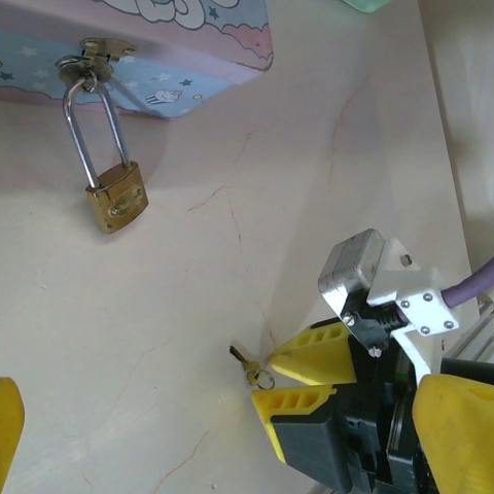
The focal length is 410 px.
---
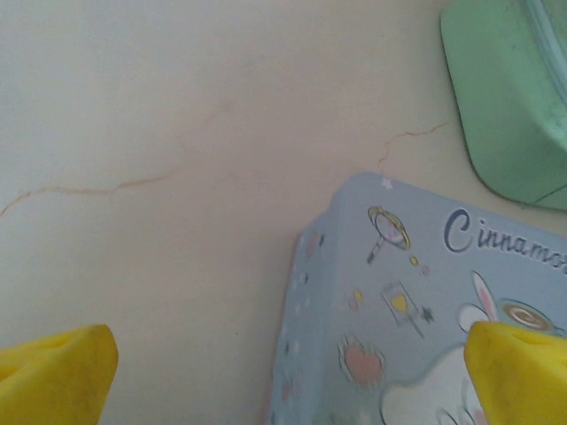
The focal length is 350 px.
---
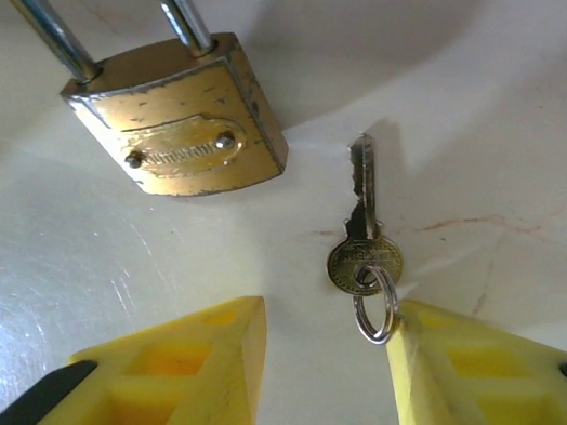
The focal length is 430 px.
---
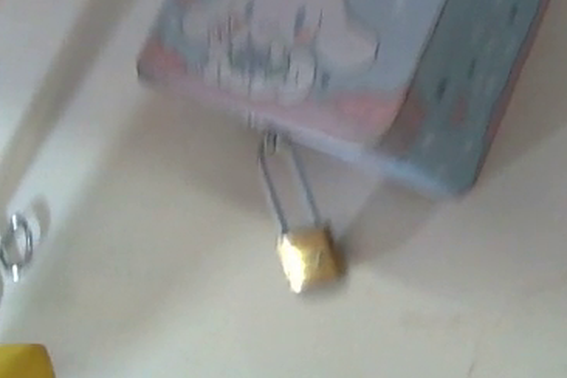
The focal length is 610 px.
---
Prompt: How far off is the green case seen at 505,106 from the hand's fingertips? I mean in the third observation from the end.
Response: 248 mm

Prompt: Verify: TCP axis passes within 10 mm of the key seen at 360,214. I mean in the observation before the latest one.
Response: no

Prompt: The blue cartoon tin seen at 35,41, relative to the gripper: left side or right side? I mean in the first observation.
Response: left

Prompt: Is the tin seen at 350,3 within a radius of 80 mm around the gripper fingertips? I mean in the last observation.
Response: no

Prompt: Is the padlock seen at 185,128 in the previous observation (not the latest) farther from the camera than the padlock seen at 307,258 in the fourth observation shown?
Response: no

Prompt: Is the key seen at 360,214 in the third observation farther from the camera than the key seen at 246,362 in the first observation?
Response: no

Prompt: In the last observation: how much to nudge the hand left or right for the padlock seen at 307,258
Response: left 21 mm

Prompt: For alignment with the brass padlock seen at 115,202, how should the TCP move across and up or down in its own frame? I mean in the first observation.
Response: left 49 mm, then up 3 mm

